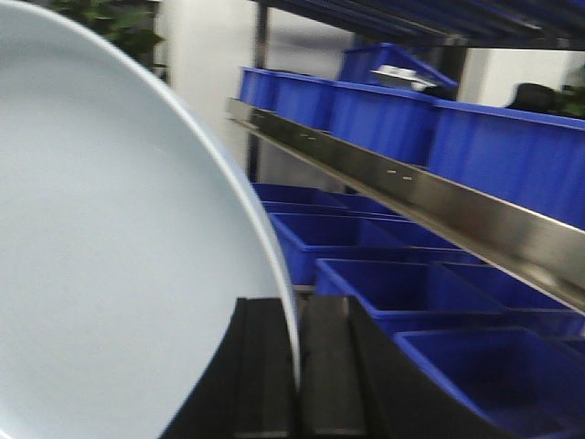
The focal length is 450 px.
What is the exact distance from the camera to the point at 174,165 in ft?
0.44

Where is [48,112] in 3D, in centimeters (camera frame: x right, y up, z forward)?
(-7.8, 2.9, 14.5)

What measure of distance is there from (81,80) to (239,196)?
64 mm

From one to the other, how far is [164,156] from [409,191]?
0.86 metres

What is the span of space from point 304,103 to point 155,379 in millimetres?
1384

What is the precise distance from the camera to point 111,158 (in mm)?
140

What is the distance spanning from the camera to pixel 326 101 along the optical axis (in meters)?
1.42

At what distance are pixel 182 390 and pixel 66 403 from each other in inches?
1.69

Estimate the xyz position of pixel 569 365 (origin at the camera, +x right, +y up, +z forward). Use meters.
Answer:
(0.688, -0.405, 1.130)

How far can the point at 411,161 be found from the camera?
1.06 meters

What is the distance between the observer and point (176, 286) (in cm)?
14.1

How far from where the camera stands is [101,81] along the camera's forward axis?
0.432ft

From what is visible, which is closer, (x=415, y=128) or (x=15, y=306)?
(x=15, y=306)

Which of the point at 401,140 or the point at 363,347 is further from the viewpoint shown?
the point at 401,140

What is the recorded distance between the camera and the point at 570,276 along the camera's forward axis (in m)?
0.64

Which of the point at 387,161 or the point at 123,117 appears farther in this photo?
the point at 387,161

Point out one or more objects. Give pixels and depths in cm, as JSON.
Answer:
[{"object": "round plate", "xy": [110, 273], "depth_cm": 14.6}]

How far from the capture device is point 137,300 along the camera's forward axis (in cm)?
14.5
